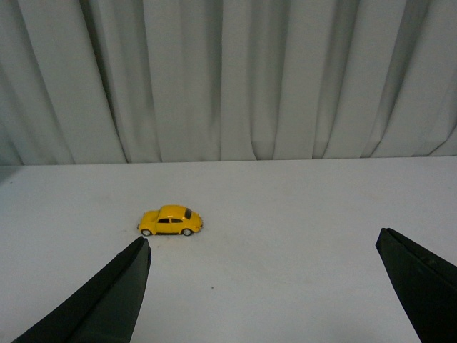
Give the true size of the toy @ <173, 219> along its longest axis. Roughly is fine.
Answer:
0.10 m
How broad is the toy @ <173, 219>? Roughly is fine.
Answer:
0.05 m
